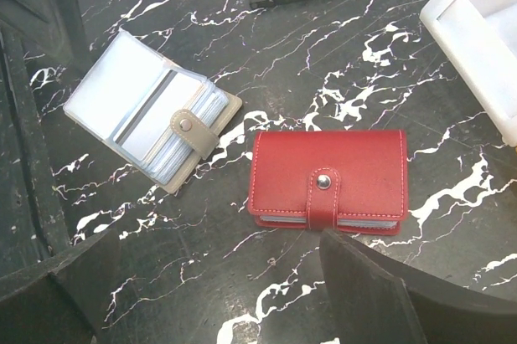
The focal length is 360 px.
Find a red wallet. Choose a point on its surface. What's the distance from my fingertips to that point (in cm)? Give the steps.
Where the fingertips would meet: at (218, 237), depth ≈ 14.9 cm
Red wallet: at (328, 175), depth ≈ 24.4 cm
Ahead = object depth - fingertip depth = 24.4 - 14.9 = 9.5 cm
Right of the fingertips ≈ 7.2 cm
Down from the fingertips ≈ -3.0 cm
Distance = √(ahead² + right² + down²) = √(9.5² + 7.2² + (-3.0)²) = 12.3 cm
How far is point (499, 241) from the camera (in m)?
0.23
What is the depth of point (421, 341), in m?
0.07
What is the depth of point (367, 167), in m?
0.24
